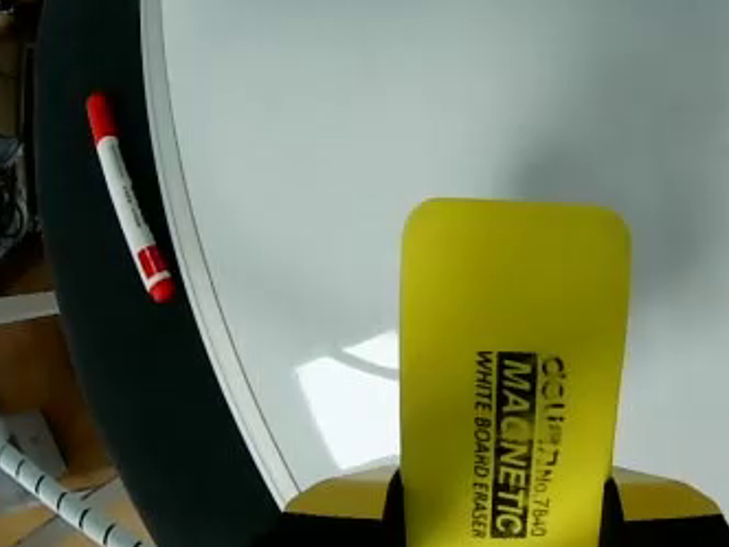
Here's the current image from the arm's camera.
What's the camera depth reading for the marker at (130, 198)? 24.7 cm.
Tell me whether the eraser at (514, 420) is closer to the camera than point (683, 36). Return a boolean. True
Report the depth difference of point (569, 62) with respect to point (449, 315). 9.2 cm.
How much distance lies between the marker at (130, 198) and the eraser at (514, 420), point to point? 24.4 cm.
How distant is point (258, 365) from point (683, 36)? 27.5 cm.
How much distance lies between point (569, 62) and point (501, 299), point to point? 15.6 cm.
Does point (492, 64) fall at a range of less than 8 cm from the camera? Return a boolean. False
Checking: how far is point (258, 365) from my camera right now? 23.1 cm.
